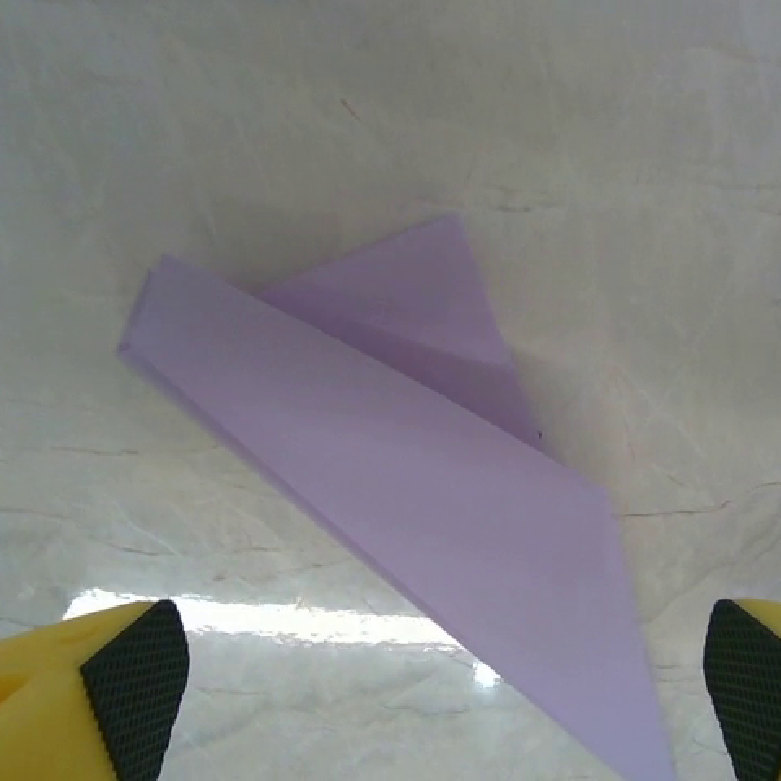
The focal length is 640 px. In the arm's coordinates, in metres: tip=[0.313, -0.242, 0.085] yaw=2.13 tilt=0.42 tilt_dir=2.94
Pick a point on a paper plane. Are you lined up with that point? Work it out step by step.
Paper plane: pixel (415, 487)
Spot straight below the gripper: (363, 501)
Error right in the picture: about 0.012 m
Error up in the picture: about 0.003 m
Picture right, in the arm's axes = (cos(yaw), sin(yaw)) = (cos(2.13), sin(2.13)) = (-0.531, 0.848)
Picture up, in the arm's axes = (-sin(yaw), cos(yaw)) = (-0.848, -0.531)
Move = error right * picture right + error up * picture up = 0.012 * (-0.531, 0.848) + 0.003 * (-0.848, -0.531) = (-0.009, 0.009) m
Target = tip + move = (0.313, -0.242) + (-0.009, 0.009) = (0.304, -0.233) m
Distance to move = sqrt((-0.009)^2 + 0.009^2) = 0.013 m
Lined up (within 0.02 m)? 0.013 < 0.02, so yes
